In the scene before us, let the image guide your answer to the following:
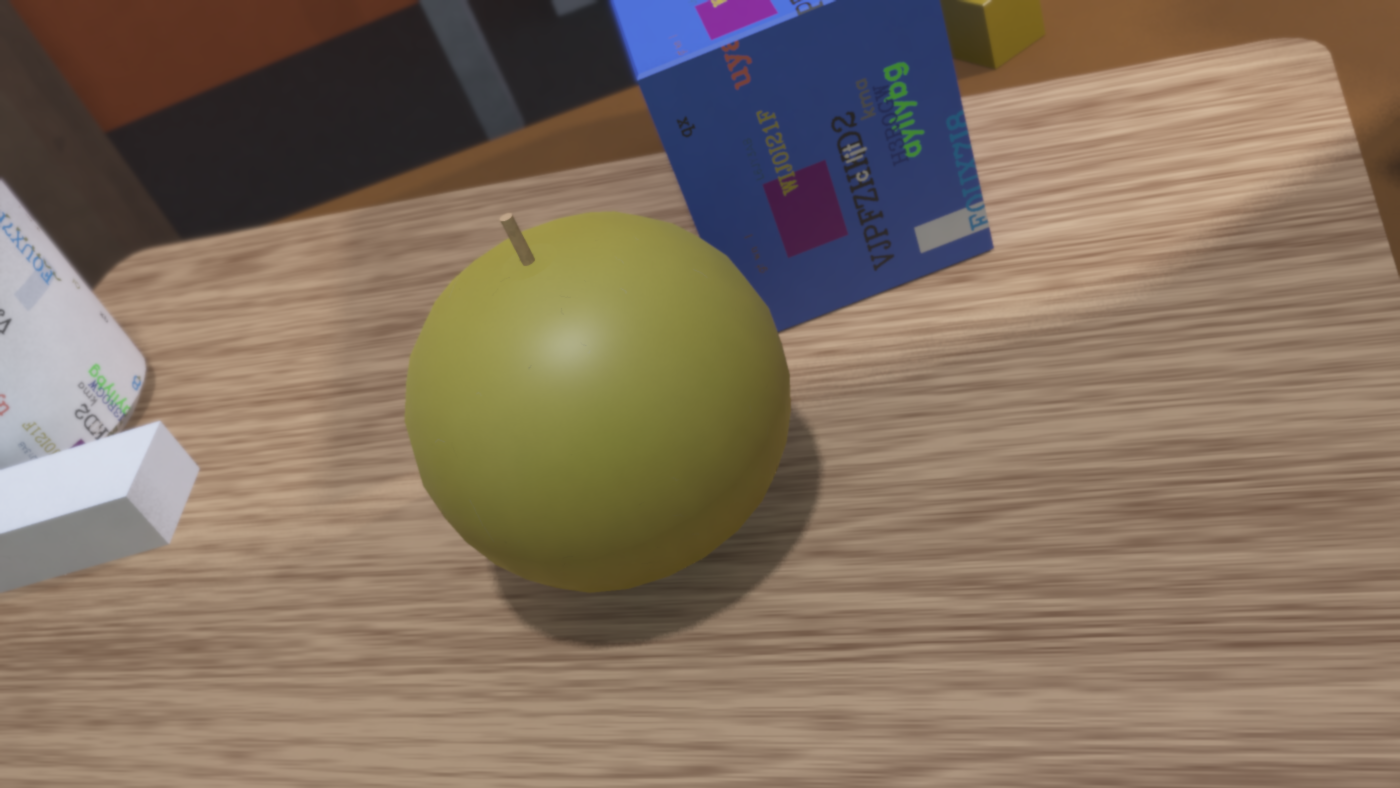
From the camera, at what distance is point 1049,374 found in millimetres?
264

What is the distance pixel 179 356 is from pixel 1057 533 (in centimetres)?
29.5

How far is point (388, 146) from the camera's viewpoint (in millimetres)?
2197

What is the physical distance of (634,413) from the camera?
21.2cm

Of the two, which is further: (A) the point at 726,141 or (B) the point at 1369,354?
(A) the point at 726,141

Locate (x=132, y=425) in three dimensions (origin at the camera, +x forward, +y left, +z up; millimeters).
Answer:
(379, 175, -10)

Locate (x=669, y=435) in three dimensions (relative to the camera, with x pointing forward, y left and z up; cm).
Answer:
(21.4, 0.5, -0.7)

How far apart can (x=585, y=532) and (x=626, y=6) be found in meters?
0.137

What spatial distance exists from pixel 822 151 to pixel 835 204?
1.4cm

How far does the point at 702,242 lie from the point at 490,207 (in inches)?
7.30

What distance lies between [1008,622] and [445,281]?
0.222m

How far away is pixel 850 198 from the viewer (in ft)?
0.939

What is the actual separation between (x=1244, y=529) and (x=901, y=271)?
109 mm

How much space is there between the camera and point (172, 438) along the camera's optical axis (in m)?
0.339

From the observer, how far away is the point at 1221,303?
0.862ft

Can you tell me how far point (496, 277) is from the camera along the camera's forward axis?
228 millimetres

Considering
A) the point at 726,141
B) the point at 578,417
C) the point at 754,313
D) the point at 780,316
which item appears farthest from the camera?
the point at 780,316

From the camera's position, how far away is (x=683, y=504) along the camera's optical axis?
22.0 cm

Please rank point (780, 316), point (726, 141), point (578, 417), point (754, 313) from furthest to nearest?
1. point (780, 316)
2. point (726, 141)
3. point (754, 313)
4. point (578, 417)

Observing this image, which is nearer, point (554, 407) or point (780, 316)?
point (554, 407)

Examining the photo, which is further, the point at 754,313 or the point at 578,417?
the point at 754,313

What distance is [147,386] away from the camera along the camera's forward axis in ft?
1.294

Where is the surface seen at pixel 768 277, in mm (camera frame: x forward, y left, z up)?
(295, -16, 28)
